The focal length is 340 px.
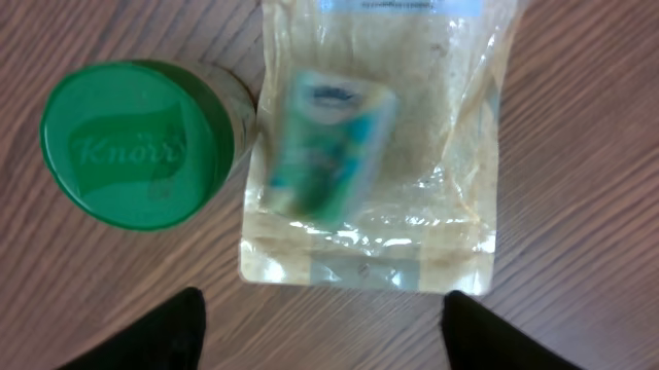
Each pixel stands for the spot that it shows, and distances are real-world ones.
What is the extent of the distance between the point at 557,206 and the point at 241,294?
23.2 centimetres

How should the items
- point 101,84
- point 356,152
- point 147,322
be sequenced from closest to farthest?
point 147,322, point 101,84, point 356,152

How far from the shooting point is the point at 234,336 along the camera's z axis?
0.258 m

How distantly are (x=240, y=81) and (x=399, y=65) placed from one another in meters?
0.091

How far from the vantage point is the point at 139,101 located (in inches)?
4.59

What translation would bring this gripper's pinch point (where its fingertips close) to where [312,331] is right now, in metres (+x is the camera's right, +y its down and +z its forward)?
(-0.011, 0.080, 0.163)

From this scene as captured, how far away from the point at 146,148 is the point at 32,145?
0.143 meters

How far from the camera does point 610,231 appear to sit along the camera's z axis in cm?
23.4

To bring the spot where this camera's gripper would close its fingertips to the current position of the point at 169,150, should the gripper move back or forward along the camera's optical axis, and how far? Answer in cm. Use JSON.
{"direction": "forward", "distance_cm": 2.9}

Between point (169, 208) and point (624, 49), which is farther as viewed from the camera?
point (624, 49)

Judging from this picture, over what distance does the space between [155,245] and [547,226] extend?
27.3 cm

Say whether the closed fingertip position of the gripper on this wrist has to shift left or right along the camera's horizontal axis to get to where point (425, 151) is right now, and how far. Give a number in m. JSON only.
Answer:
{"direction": "right", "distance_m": 0.057}

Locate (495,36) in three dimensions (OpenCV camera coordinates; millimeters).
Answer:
(88, -77, 172)

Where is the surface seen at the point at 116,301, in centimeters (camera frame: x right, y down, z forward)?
(-15.6, 8.8, 24.6)

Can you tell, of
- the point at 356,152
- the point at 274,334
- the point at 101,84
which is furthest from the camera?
the point at 274,334

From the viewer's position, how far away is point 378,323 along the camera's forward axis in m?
0.256

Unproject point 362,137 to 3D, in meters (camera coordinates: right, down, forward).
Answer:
(0.020, -0.026, 0.187)

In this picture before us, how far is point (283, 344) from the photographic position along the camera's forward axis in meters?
0.261

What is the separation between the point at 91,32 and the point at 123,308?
191 millimetres

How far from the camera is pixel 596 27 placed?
7.50 inches

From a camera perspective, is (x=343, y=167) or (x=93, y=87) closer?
(x=93, y=87)

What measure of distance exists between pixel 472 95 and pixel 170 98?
0.482 ft

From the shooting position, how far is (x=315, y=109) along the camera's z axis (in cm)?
18.4

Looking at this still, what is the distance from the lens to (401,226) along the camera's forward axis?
0.212 meters

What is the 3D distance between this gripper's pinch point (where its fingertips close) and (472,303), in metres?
0.039

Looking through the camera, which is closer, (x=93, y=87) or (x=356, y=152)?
(x=93, y=87)

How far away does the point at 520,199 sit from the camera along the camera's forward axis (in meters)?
0.225
